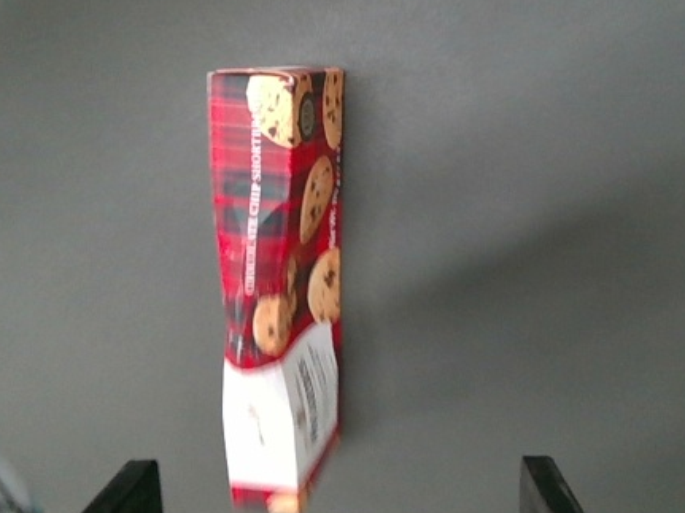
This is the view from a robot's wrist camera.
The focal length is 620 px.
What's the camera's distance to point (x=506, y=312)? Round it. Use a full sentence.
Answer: The picture puts point (x=506, y=312) at a depth of 39 cm.
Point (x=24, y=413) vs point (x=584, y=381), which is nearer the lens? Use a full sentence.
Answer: Of point (x=584, y=381) and point (x=24, y=413), the one nearer the lens is point (x=584, y=381).
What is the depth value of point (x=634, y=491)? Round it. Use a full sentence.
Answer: The camera is separated from point (x=634, y=491) by 41 cm.
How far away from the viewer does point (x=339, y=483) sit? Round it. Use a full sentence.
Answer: The z-distance from the camera to point (x=339, y=483) is 46 cm.
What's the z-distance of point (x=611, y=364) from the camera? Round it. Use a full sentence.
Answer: As far as I can tell, point (x=611, y=364) is 39 cm from the camera.
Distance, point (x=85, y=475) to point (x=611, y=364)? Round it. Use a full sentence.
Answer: A straight line from point (x=85, y=475) to point (x=611, y=364) would be 41 cm long.
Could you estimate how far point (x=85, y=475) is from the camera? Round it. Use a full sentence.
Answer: The scene depth at point (x=85, y=475) is 50 cm.
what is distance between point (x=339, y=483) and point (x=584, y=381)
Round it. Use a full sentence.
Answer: The segment joining point (x=339, y=483) and point (x=584, y=381) has a length of 19 cm.
